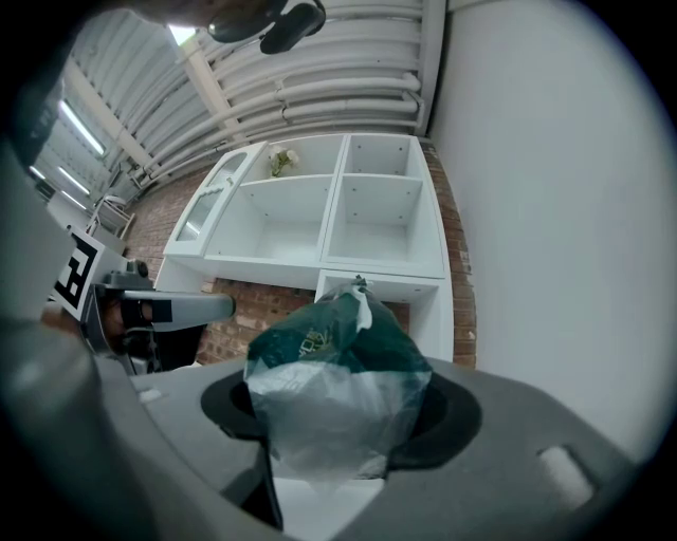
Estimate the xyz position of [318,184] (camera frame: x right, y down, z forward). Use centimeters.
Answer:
(-7.3, -30.8, 53.9)

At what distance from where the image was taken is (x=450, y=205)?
2.697 ft

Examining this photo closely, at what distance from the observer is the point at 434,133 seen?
1027 millimetres

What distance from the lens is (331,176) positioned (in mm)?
504

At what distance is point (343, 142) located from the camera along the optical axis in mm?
589

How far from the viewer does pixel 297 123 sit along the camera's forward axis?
1096 millimetres

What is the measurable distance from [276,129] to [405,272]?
169.9 cm

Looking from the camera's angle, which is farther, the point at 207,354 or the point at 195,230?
the point at 207,354

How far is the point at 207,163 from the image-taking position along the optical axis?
4.634 ft

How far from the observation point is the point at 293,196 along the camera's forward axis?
607 mm

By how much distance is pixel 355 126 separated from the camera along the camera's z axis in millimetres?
1090

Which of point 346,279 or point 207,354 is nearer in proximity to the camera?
point 346,279

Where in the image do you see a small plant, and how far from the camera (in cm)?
[280, 161], 66.7 cm

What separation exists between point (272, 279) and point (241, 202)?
0.367 meters

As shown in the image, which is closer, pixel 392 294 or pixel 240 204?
pixel 392 294

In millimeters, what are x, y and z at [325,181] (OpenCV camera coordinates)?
(-49, -312, 524)

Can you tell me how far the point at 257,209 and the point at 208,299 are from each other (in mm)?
708

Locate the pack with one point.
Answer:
(332, 359)

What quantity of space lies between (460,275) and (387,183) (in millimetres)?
559

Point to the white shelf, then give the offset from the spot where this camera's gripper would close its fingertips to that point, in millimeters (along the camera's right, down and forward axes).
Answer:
(316, 210), offset (-92, -311, 574)
